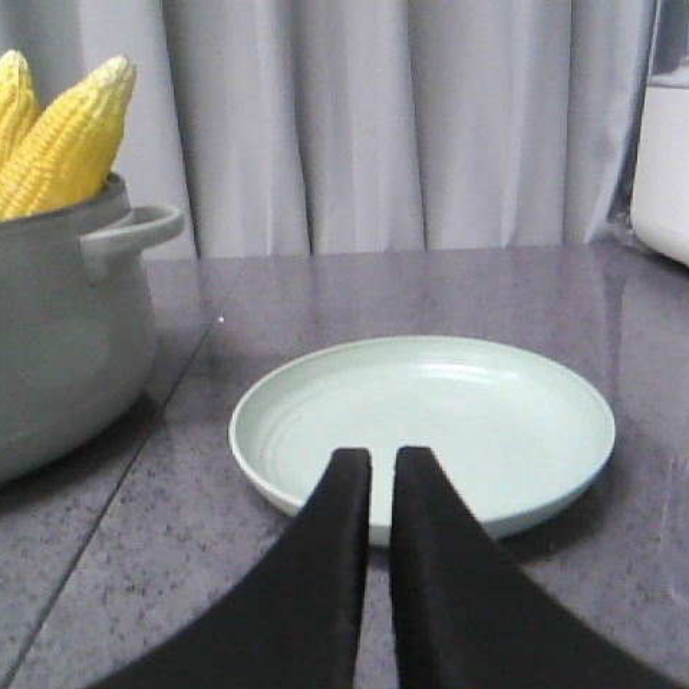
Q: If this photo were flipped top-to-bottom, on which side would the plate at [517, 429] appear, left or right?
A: right
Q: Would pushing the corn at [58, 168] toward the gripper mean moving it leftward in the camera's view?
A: no
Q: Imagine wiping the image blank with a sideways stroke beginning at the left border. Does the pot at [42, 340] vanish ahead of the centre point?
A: yes
